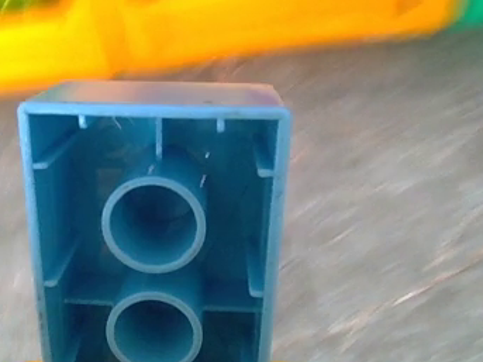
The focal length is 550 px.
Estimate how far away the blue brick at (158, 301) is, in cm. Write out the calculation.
True size ≈ 3.3 cm
Opposite edges: (37, 298), (274, 305)
Size in the image = √((274 − 37)² + (305 − 298)²) = 237 px
Depth = focal length × true size / size in the image = 550 × 3.3 / 237 = 7.7 cm
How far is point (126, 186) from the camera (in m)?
0.074
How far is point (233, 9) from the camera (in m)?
0.195
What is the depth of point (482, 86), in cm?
21.6
